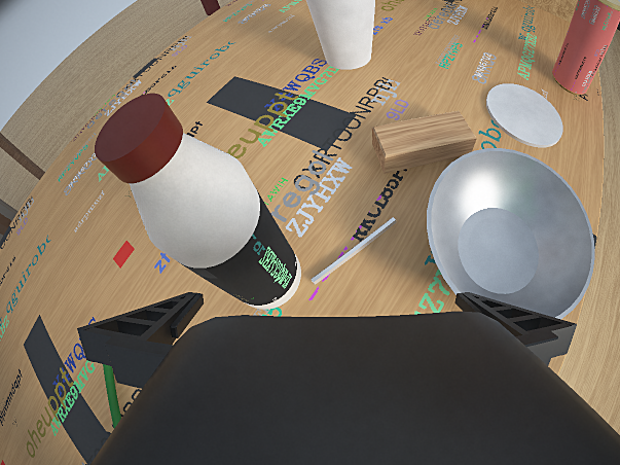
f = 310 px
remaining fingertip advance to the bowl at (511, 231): 8.9 centimetres
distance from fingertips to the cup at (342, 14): 26.7 centimetres
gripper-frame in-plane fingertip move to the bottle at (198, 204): 4.9 centimetres to the left / 3.9 centimetres up
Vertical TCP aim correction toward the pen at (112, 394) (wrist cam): down
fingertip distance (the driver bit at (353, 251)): 10.6 centimetres
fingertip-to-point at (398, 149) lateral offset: 6.0 centimetres to the right
